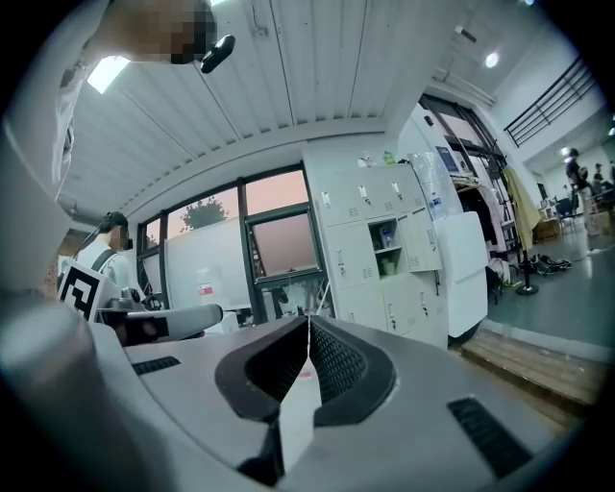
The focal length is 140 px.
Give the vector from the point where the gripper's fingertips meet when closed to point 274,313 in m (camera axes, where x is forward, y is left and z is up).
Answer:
(1.577, 0.411, -0.805)

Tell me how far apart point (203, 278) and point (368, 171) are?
168.5 cm

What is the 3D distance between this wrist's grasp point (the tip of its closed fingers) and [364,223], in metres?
1.012

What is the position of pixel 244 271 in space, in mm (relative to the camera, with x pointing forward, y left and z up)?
(1705, 787, -331)

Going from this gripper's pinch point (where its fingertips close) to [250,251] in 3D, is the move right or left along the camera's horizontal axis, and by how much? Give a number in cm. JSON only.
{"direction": "left", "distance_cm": 70.7}

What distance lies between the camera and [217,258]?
1.758 metres

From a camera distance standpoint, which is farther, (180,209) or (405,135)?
(180,209)

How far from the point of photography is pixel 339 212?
1027mm

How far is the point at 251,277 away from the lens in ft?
5.431

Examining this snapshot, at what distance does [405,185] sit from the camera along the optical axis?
102.5cm

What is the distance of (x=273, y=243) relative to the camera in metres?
1.805

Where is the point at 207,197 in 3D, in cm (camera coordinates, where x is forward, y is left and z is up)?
(192.7, 156.0, 73.4)

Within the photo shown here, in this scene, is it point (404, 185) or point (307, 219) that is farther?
point (307, 219)

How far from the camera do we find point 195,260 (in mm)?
1785

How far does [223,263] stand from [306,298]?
115.7 cm

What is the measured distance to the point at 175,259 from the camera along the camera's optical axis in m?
1.819

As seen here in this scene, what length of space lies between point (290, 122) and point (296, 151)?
0.382 meters

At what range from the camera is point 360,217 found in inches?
39.84

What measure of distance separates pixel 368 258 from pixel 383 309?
384mm

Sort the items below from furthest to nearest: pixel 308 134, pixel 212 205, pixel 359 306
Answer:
pixel 212 205 > pixel 308 134 > pixel 359 306

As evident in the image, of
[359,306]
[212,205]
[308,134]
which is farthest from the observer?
[212,205]

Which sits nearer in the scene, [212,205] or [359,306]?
[359,306]

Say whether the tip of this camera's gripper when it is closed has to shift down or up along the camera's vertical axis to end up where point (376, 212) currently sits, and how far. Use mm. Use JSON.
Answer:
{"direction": "up", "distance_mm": 291}

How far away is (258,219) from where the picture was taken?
1768 millimetres

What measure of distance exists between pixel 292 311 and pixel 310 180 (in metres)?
1.575

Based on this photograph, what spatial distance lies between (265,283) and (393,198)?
1587 mm

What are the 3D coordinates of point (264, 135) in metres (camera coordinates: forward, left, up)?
(1.573, 0.556, 1.402)
